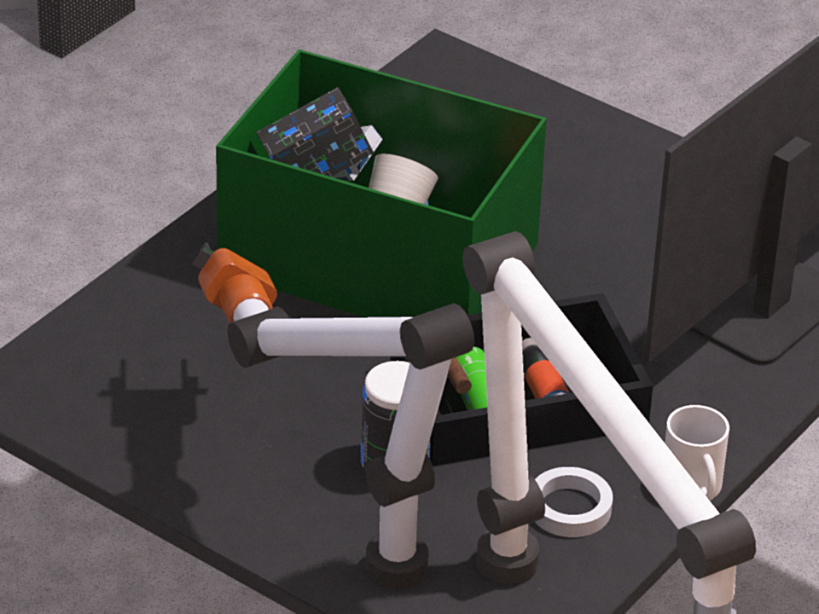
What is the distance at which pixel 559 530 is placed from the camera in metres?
3.829

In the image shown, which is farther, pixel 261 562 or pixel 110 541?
pixel 110 541

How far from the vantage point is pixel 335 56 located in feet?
19.657

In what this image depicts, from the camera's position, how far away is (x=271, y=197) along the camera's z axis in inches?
161.58

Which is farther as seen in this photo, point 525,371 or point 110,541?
point 110,541

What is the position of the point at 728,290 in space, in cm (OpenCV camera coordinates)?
(43.4, -2.3, 409.2)

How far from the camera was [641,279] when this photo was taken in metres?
4.247

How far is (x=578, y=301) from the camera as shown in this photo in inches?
160.82

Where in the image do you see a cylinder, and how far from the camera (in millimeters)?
[458, 377], 3964 millimeters

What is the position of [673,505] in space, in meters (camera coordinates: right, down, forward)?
(0.287, 0.216, 3.282)

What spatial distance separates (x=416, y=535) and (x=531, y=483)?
171 millimetres

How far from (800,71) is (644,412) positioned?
494 mm

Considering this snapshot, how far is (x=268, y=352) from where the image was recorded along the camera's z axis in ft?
12.173

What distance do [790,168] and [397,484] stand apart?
29.67 inches

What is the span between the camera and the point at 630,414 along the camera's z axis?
336.2 centimetres

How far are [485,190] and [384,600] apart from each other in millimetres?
772

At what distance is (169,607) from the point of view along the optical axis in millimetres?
4783

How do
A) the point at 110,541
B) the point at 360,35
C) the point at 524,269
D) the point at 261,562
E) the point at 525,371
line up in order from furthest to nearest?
the point at 360,35 → the point at 110,541 → the point at 525,371 → the point at 261,562 → the point at 524,269
